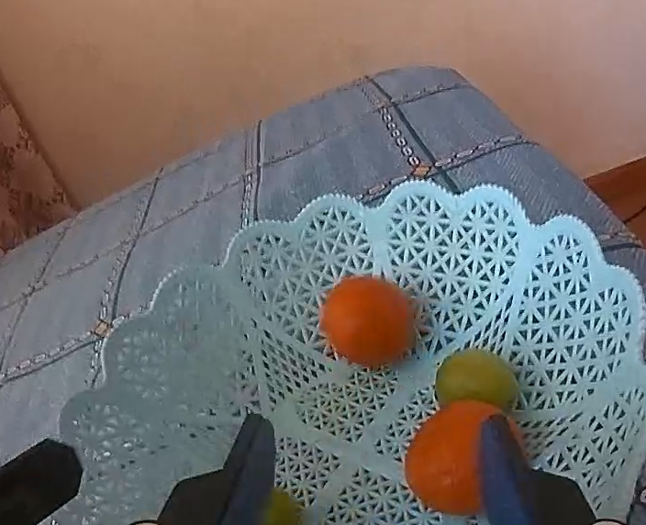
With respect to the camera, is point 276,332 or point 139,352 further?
point 276,332

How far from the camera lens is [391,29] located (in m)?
1.145

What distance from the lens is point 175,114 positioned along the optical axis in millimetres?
1216

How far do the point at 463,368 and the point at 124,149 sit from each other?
1.213 metres

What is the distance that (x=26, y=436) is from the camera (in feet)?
1.074

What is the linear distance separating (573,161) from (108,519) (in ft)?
4.618

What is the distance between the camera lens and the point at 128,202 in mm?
586

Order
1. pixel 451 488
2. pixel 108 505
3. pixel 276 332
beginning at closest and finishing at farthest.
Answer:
pixel 451 488, pixel 108 505, pixel 276 332

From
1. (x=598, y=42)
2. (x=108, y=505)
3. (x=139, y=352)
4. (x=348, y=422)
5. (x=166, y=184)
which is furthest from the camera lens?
(x=598, y=42)

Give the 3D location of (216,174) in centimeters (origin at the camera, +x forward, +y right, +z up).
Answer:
(51.9, -10.1, 8.2)

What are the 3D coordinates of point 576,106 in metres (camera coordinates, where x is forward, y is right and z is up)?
(1.252, 0.616, 0.393)

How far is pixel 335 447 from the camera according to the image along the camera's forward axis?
0.702 feet

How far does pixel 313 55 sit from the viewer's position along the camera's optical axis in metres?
1.169

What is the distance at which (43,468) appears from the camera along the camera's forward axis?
0.131m

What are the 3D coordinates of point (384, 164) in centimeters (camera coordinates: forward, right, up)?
(38.5, 4.2, 6.8)

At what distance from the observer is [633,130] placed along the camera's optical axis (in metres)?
1.292

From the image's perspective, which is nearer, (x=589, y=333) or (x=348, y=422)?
(x=589, y=333)

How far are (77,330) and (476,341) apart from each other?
310mm

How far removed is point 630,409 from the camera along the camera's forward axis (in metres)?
0.129

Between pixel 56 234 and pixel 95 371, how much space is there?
0.325 metres

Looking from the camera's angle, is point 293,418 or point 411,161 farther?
point 411,161

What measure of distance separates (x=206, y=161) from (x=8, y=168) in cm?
85.4

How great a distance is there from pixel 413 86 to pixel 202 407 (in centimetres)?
35.6
